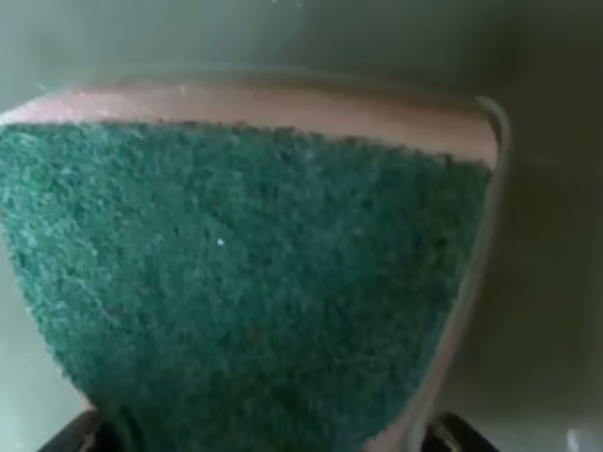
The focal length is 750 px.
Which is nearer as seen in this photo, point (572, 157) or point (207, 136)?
point (207, 136)

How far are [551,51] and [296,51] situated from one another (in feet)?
0.103

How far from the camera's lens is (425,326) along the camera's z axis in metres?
0.079

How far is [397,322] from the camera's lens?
78 millimetres

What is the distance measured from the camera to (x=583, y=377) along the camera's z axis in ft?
0.338

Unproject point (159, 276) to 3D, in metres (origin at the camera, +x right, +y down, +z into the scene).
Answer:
(-0.015, 0.005, 0.077)

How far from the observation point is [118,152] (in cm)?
7.4

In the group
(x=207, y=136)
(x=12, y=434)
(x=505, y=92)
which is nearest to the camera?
(x=207, y=136)

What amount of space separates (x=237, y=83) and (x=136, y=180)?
0.026 metres

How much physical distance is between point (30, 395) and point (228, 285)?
0.056 meters

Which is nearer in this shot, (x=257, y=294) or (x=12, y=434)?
(x=257, y=294)

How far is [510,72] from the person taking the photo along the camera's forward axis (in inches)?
3.65

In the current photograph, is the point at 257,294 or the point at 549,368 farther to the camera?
the point at 549,368

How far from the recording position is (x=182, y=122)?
7.2cm

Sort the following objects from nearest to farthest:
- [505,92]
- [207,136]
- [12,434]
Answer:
[207,136]
[505,92]
[12,434]

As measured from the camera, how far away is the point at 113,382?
83mm

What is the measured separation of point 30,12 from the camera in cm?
9.8

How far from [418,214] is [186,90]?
0.034 metres

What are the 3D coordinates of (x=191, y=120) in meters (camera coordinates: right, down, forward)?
(-0.011, -0.010, 0.073)

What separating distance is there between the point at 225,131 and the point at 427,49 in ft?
0.111

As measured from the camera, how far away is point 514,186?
0.097 m

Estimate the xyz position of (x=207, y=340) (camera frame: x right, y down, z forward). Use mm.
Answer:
(-10, 12, 79)

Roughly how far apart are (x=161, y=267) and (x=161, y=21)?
37 millimetres
